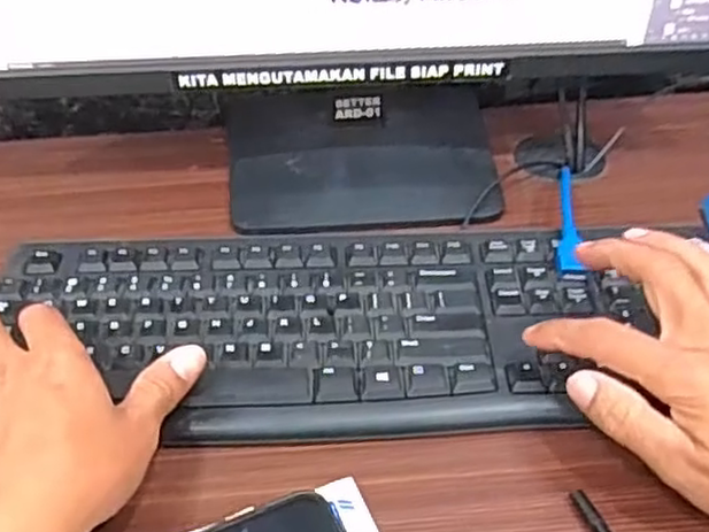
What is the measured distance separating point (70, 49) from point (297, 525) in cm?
34.8

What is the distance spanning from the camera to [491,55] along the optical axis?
0.531 m

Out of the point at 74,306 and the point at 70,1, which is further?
the point at 70,1

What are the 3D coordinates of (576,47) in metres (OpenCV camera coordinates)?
(0.146, -0.142, 0.537)

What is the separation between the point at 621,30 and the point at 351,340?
280 mm

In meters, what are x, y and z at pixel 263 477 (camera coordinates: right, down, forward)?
(-0.045, 0.105, 0.380)

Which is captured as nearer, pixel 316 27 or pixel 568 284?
pixel 568 284

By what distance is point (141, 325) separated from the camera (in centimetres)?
43.8

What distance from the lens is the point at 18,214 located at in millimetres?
562

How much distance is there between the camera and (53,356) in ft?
1.137

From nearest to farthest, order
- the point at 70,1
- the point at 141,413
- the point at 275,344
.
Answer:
the point at 141,413 < the point at 275,344 < the point at 70,1

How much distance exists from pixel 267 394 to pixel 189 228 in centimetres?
18.2

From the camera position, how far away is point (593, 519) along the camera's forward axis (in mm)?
354

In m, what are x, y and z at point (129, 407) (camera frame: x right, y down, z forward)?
(-0.104, 0.065, 0.354)

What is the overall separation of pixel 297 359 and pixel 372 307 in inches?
2.25

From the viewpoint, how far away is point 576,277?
1.516ft

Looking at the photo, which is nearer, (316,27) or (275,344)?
(275,344)

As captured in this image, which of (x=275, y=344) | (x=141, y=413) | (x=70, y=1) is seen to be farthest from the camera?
(x=70, y=1)

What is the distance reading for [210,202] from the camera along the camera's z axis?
0.562m

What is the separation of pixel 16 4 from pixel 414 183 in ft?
0.919

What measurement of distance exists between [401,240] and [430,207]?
0.205 ft

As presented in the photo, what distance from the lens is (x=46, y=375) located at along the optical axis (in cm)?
33.8

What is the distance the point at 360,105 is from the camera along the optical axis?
1.945 feet
